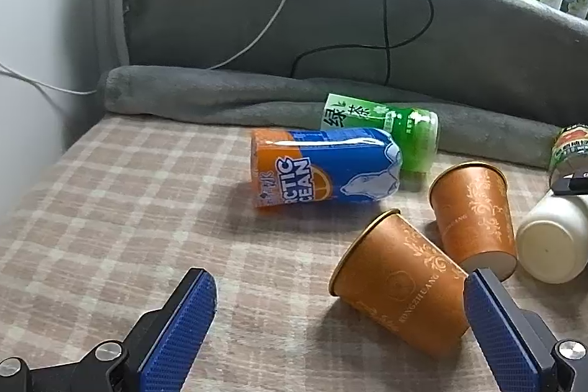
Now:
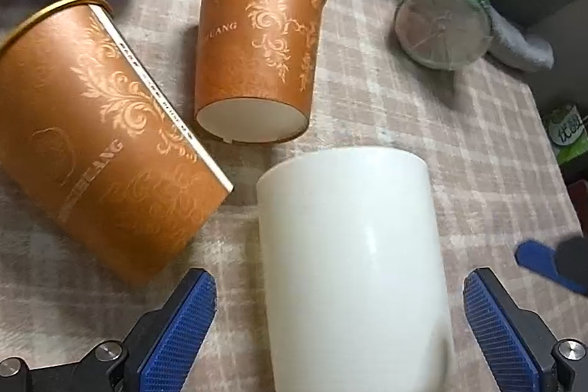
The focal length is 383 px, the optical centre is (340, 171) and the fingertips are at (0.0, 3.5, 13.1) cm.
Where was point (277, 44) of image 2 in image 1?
[491, 221]
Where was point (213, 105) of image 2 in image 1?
[466, 261]
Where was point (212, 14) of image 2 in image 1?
[447, 213]
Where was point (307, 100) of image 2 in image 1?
[514, 249]
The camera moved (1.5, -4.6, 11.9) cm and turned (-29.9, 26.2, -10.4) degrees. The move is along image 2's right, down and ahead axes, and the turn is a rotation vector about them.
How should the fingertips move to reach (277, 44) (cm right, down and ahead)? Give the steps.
Match in image 1: (491, 221)
Lens distortion: too large to triangulate
Depth by eye ≈ 15.1 cm
Right of the camera ≈ -2.6 cm
Down from the camera ≈ -5.2 cm
From the fingertips = (right, down, depth) - fingertips = (-2.6, -5.2, 15.1) - (0.0, 3.5, 13.1) = (-2.6, -8.7, 2.0) cm
Between the fingers? no
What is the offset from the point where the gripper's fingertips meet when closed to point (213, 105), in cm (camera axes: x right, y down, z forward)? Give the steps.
Match in image 1: (466, 261)
Lens distortion: too large to triangulate
Depth by eye ≈ 14.8 cm
Right of the camera ≈ -5.1 cm
Down from the camera ≈ -2.6 cm
From the fingertips = (right, down, depth) - fingertips = (-5.1, -2.6, 14.8) - (0.0, 3.5, 13.1) = (-5.1, -6.1, 1.7) cm
Between the fingers? no
